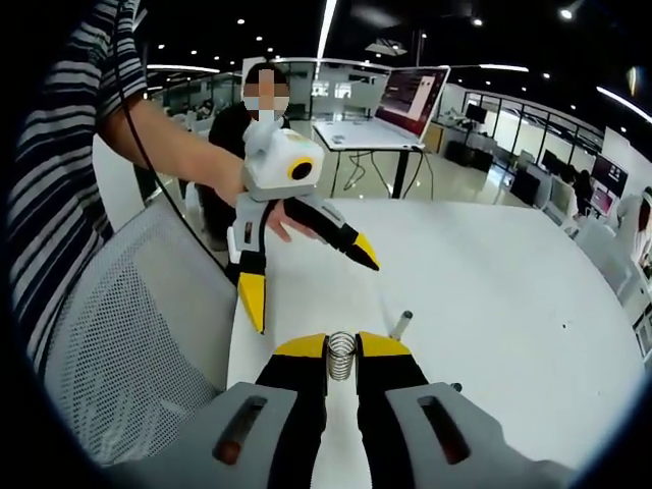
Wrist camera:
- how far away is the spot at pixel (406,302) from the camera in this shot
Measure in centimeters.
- About 29.7 cm.
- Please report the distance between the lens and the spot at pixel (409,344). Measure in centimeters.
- It's roughly 24.1 cm from the lens.
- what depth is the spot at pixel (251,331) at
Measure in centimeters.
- It's roughly 24.4 cm from the lens.
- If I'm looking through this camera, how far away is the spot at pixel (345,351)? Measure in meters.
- It's 0.107 m away.
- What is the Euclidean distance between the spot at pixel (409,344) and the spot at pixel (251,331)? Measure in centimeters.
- I get 20.3 cm.
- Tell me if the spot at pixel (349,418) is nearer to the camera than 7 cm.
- no
